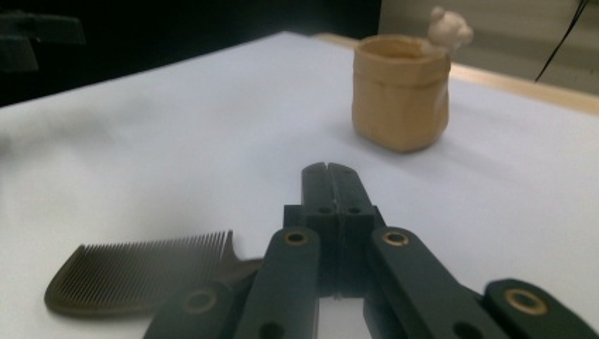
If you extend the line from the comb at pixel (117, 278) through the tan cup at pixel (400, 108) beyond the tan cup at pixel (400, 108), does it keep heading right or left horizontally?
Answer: Right.
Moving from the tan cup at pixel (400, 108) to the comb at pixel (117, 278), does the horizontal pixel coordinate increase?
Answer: No.
